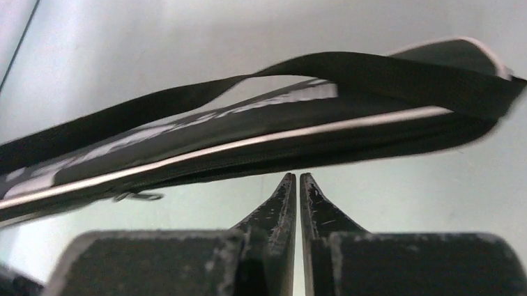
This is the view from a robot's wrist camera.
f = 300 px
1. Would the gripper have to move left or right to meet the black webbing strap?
My answer: right.
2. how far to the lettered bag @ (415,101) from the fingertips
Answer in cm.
About 6.7 centimeters from the lettered bag.
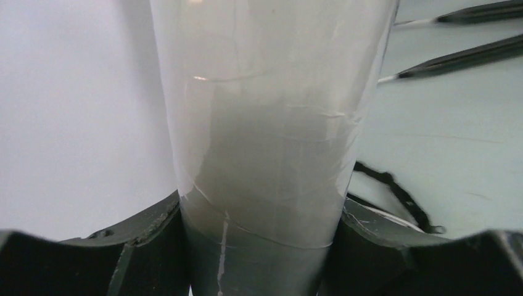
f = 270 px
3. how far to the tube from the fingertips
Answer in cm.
About 10.0 centimeters from the tube.
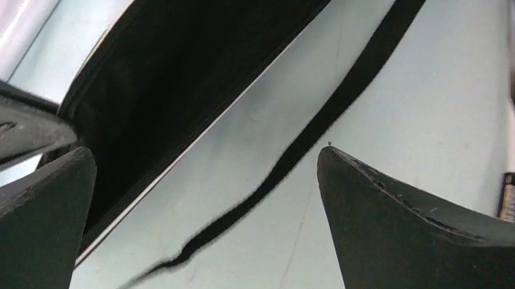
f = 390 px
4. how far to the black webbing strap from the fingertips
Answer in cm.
About 21.0 centimeters from the black webbing strap.
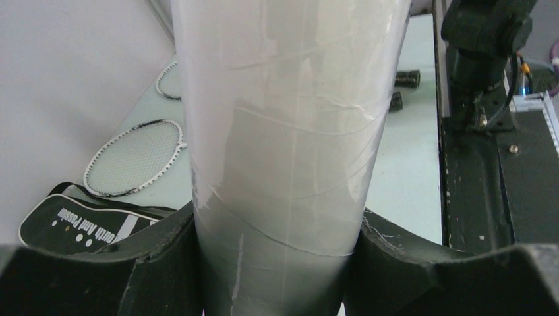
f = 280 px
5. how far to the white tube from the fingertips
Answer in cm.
About 10.0 centimeters from the white tube.
